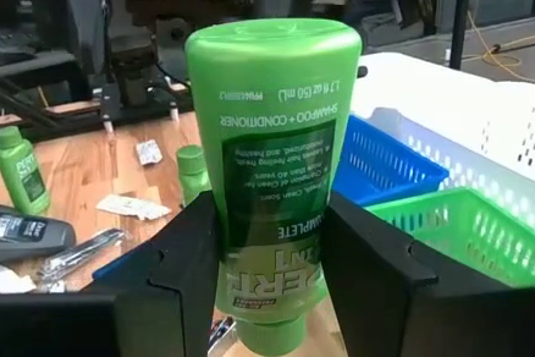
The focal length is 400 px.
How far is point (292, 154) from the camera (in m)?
0.087
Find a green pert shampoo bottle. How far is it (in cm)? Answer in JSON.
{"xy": [271, 65], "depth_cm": 7.9}
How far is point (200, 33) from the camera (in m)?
0.091
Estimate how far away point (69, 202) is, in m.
0.442
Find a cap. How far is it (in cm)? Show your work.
Position in the image: (271, 339)
Edge pixels: (240, 339), (305, 334)
Span in pixels = √((305 - 240)² + (339 - 334)²) = 65 px
True span ≈ 1.9 cm
Depth = focal length × true span / span in pixels = 400 × 1.9 / 65 = 11.7 cm
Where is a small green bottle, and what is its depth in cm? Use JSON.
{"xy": [16, 160], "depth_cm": 39.5}
